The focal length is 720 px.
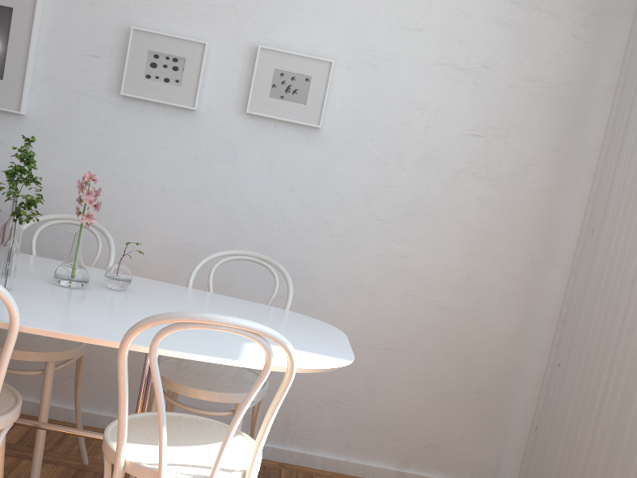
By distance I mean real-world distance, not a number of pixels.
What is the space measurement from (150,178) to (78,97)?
437 mm

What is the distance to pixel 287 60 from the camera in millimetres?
2916

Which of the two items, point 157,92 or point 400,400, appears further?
point 400,400

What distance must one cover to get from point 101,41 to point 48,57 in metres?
0.23

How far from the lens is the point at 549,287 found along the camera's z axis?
3.09 meters

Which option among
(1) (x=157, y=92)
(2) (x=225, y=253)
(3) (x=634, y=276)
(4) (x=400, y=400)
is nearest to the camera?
(3) (x=634, y=276)

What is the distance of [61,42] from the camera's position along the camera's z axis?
2.92 meters

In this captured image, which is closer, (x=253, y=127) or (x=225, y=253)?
(x=225, y=253)

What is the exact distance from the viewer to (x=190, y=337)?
182cm

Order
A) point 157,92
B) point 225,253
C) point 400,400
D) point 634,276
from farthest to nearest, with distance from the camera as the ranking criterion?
point 400,400, point 157,92, point 225,253, point 634,276

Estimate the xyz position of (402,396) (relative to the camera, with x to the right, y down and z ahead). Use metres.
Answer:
(0.37, 0.69, 3.10)

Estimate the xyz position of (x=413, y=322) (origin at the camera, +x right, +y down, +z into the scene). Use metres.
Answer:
(0.41, 0.36, 3.08)

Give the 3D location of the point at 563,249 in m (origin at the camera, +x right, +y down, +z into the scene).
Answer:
(1.04, 0.04, 3.08)

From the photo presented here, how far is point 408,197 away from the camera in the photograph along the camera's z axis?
3030 mm

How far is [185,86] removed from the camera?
291 centimetres

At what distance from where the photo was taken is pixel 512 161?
120 inches

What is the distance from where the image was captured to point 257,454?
1669 mm

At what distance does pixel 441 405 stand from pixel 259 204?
3.86 ft

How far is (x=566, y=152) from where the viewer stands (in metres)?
3.04

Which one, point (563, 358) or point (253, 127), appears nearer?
point (563, 358)

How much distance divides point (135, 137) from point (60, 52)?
0.45 meters

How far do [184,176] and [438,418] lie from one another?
1.52 m

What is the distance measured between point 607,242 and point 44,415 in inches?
81.1
